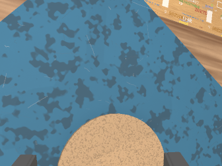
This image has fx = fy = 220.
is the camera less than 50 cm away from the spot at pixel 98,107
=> Yes
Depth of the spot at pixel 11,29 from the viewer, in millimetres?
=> Approximately 179 mm
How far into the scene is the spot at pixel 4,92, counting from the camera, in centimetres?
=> Approximately 17.5 cm
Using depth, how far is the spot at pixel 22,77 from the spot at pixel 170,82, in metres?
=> Approximately 0.144 m
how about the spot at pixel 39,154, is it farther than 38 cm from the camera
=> No
